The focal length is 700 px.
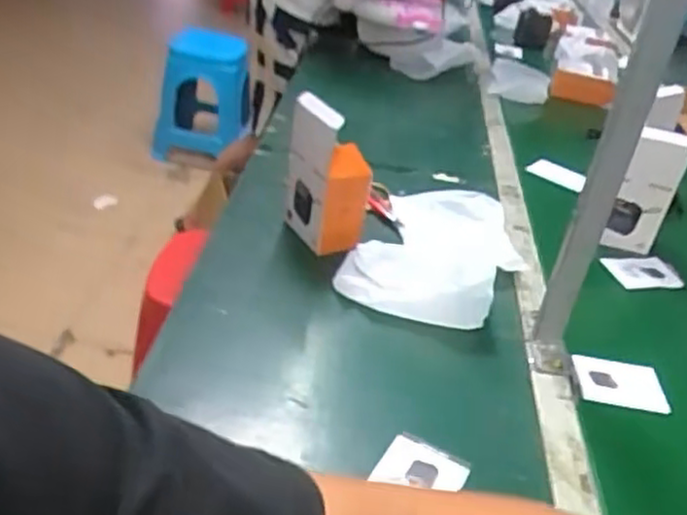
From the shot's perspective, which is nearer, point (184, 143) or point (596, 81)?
point (596, 81)

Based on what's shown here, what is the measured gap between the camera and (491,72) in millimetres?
1460

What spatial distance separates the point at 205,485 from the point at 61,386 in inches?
2.85

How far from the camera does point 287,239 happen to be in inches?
34.83

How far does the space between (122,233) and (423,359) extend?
161.4cm

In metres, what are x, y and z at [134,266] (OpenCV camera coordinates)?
(-0.625, 0.028, 2.094)

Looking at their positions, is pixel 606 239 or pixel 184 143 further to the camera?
pixel 184 143

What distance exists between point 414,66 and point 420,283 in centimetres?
80.9

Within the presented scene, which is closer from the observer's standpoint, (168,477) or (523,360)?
(168,477)

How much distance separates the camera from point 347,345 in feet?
2.430

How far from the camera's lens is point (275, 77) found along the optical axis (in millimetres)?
1639

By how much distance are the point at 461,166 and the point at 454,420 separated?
0.658 m

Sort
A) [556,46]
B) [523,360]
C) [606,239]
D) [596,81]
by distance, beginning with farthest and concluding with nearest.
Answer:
[556,46]
[596,81]
[606,239]
[523,360]

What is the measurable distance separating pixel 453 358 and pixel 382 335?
7.9 centimetres

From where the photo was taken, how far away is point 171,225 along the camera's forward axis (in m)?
2.056

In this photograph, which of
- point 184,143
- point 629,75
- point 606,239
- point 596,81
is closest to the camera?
point 629,75

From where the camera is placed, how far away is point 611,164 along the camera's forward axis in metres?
0.692

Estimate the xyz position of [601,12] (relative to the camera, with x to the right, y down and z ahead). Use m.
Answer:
(0.803, -0.765, 2.215)

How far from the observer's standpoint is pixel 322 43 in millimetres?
1523

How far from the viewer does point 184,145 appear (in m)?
2.317

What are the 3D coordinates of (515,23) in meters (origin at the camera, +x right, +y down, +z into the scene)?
(0.445, -0.604, 1.833)

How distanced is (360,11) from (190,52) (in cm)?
104.2

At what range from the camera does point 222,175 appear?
6.091 ft
